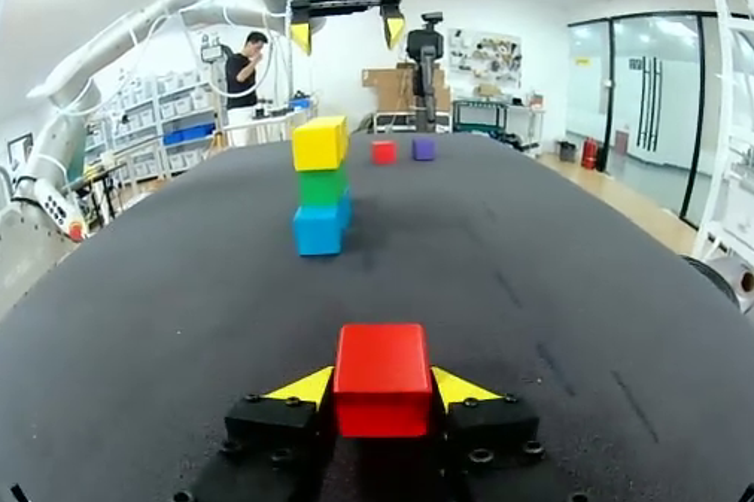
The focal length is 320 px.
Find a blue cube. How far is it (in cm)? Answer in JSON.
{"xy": [316, 224], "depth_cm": 21.1}
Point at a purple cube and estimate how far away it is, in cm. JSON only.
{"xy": [422, 148], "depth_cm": 47.4}
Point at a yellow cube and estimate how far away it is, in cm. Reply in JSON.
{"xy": [319, 142], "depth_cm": 19.5}
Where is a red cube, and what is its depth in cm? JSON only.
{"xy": [382, 371], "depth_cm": 8.9}
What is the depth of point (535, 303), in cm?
17.1
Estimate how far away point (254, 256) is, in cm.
22.2
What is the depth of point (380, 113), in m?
3.67
